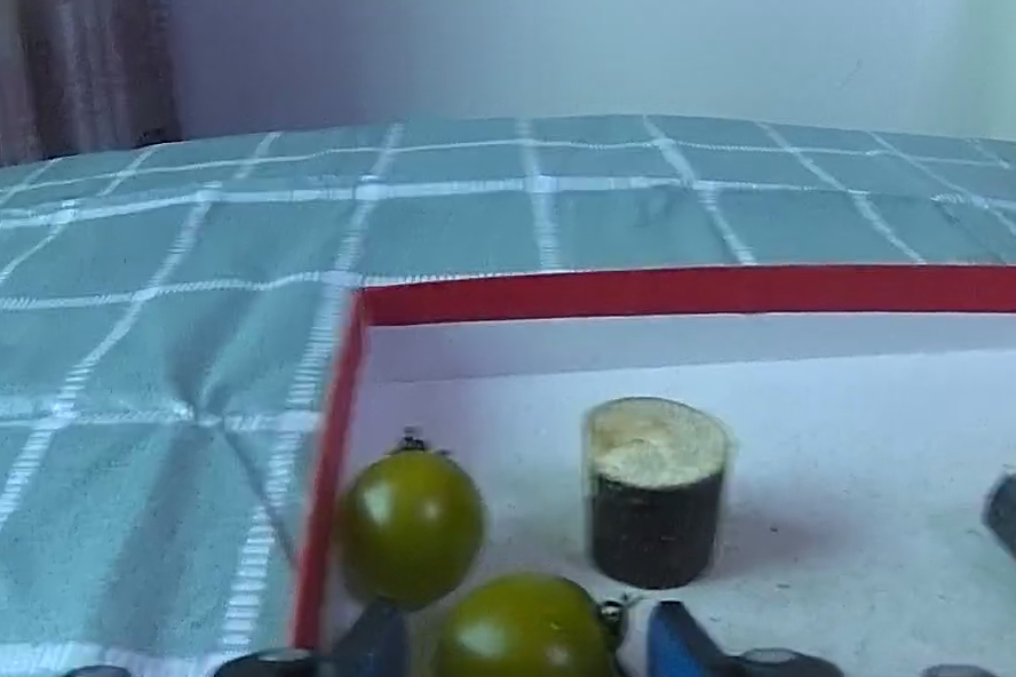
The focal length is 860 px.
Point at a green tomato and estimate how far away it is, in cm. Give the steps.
Pixel: (409, 525)
Edge pixels: (345, 494), (473, 563)
Span in the image = sqrt((473 - 345)**2 + (563 - 494)**2) = 145 px
Real span ~ 3.3 cm
Distance = focal length * real span / span in the image = 860 * 3.3 / 145 = 19.6 cm
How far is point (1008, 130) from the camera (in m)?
0.967
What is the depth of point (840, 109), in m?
1.024
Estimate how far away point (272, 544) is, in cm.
21.8
